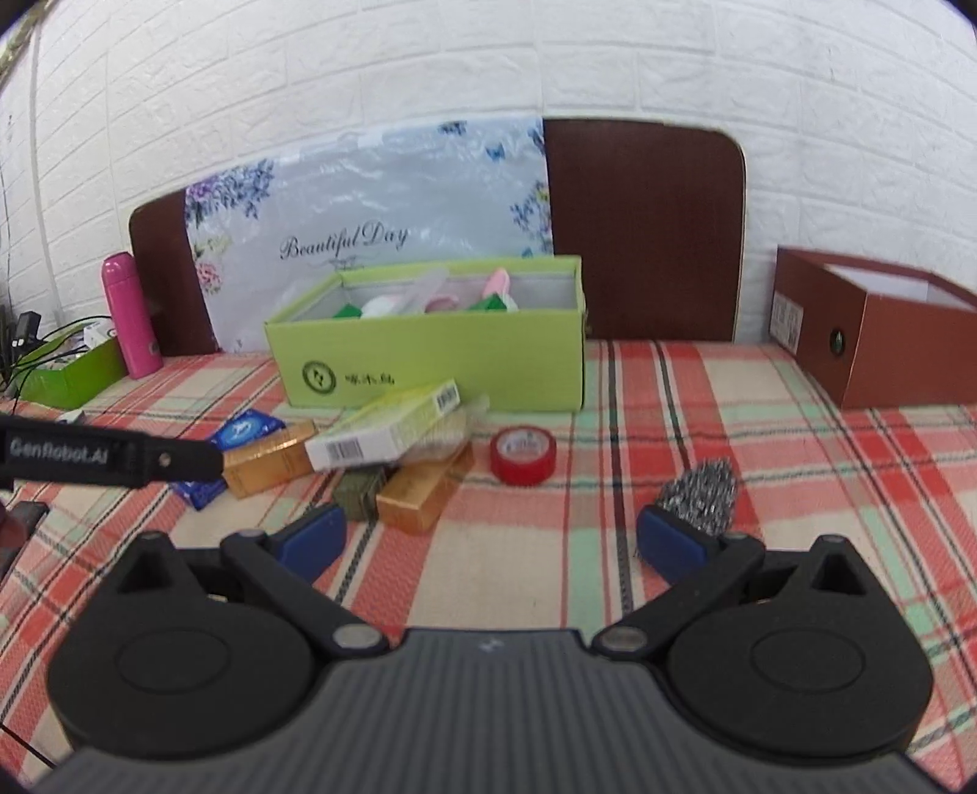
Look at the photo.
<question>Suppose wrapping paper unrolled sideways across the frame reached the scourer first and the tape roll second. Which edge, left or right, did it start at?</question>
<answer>right</answer>
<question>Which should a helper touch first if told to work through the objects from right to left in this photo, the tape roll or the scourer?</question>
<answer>the scourer</answer>
